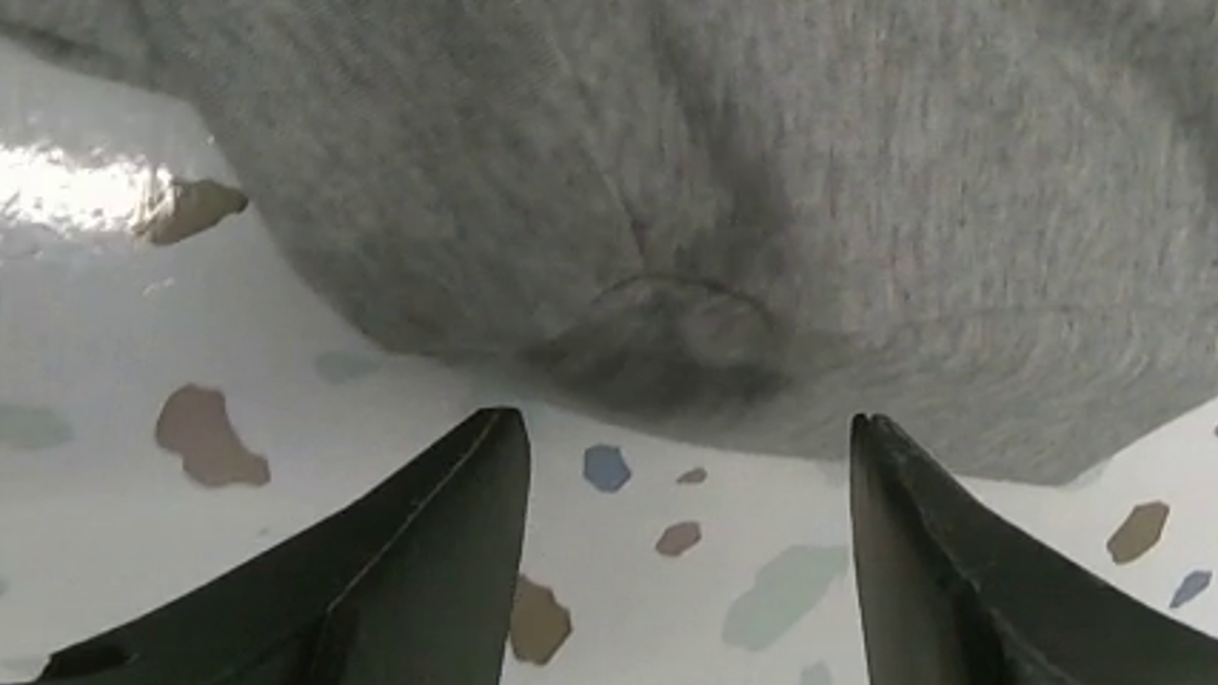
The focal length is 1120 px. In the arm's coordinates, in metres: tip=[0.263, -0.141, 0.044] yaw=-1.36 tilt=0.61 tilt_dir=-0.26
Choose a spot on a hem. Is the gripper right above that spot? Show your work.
Hem: pixel (686, 420)
Spot straight below the gripper: (624, 337)
Error right in the picture: about 0.008 m
Error up in the picture: about -0.013 m
Picture right, in the arm's axes = (cos(yaw), sin(yaw)) = (cos(-1.36), sin(-1.36)) = (0.209, -0.978)
Picture up, in the arm's axes = (-sin(yaw), cos(yaw)) = (0.978, 0.209)
Move = error right * picture right + error up * picture up = 0.008 * (0.209, -0.978) + (-0.013) * (0.978, 0.209) = (-0.011, -0.011) m
Goal = tip + move = (0.263, -0.141) + (-0.011, -0.011) = (0.252, -0.152) m
Distance to move = sqrt((-0.011)^2 + (-0.011)^2) = 0.016 m
Lined up (within 0.02 m)? 0.016 < 0.02, so yes
